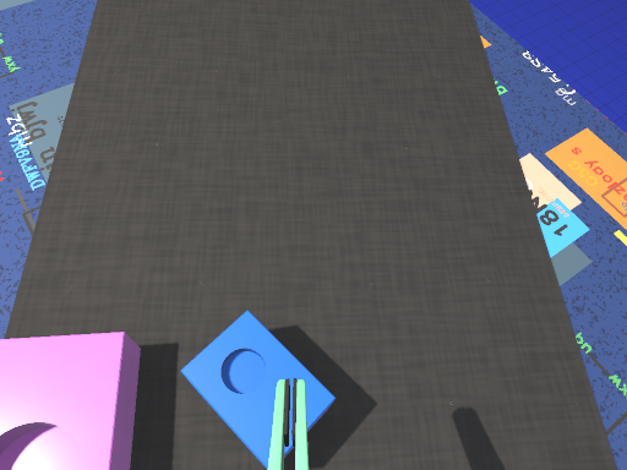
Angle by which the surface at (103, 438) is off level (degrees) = 0
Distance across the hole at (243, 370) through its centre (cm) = 2
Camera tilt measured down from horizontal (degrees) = 61
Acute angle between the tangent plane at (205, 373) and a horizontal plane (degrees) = 0
